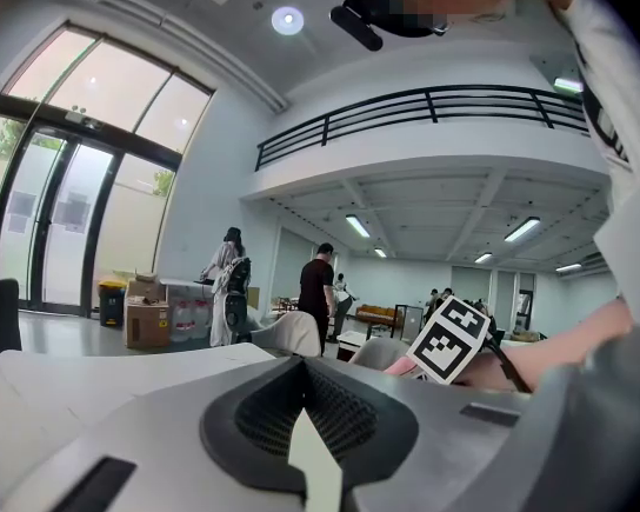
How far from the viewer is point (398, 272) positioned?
5769mm

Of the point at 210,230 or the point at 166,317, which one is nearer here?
the point at 166,317

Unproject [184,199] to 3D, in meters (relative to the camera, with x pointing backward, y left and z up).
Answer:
(-2.295, 2.098, 0.934)

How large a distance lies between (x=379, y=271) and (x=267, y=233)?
4056 mm

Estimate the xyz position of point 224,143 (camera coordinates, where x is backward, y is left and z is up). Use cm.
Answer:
(-276.6, 172.0, 214.6)

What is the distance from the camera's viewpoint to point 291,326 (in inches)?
44.26

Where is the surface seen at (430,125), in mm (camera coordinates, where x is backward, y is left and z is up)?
(-1617, -1236, 1454)

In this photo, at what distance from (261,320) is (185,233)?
2392mm

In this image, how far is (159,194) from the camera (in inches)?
83.28

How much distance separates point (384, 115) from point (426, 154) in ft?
3.451

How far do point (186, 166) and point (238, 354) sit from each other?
316.5 centimetres

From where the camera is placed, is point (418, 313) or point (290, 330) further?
point (418, 313)

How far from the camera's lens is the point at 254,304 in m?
3.507

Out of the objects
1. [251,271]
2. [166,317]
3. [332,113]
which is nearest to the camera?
[166,317]

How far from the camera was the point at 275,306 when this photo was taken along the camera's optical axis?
411.4 centimetres

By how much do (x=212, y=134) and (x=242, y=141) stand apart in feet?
2.130

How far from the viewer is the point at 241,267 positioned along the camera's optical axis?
189.2cm

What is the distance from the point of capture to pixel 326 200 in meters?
3.520

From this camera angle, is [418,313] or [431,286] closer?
[418,313]

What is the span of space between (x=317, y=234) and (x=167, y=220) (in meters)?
3.923

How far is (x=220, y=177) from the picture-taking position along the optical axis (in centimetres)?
278.5

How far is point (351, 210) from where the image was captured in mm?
3664

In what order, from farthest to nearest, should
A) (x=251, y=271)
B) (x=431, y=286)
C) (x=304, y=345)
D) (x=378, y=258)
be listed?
(x=378, y=258)
(x=431, y=286)
(x=251, y=271)
(x=304, y=345)
